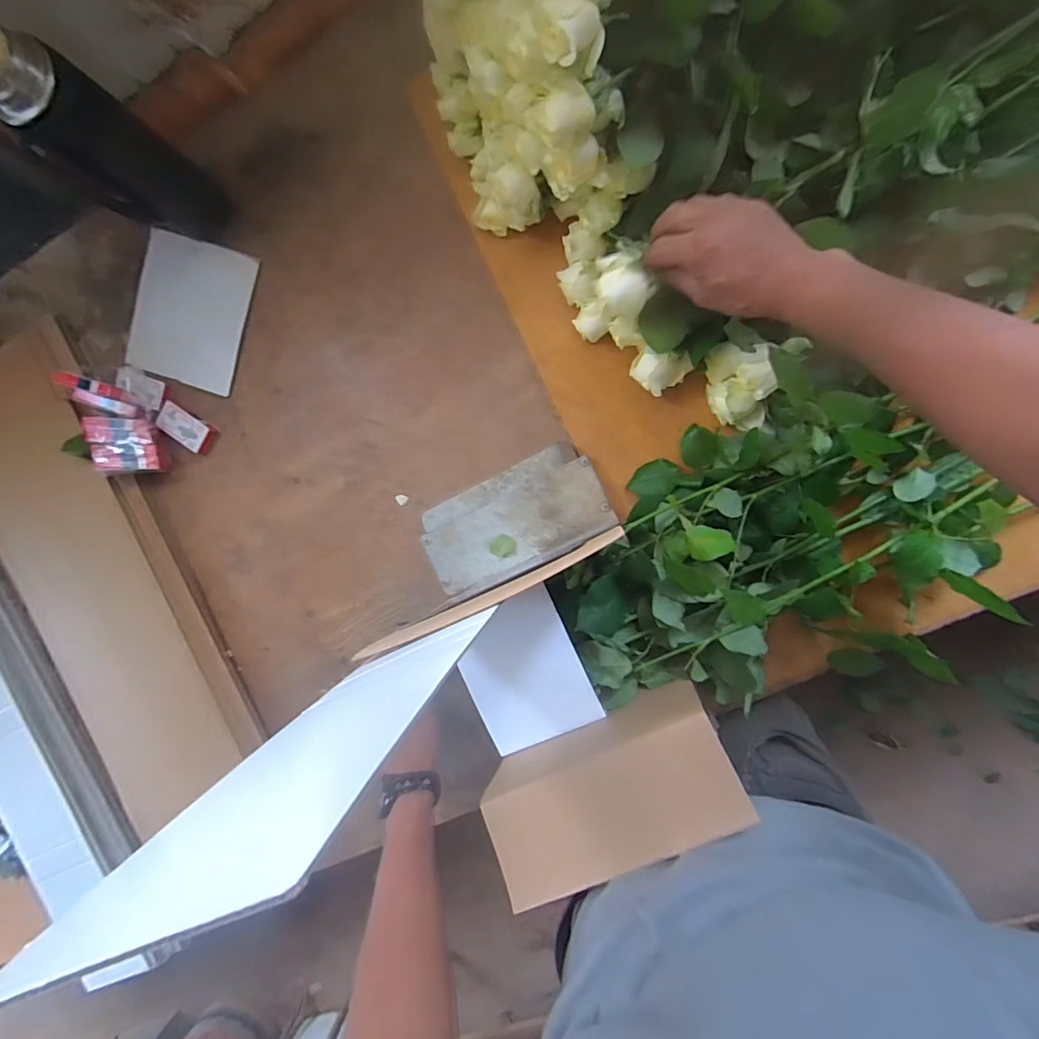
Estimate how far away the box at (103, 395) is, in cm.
61.6
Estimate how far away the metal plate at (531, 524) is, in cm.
58.2
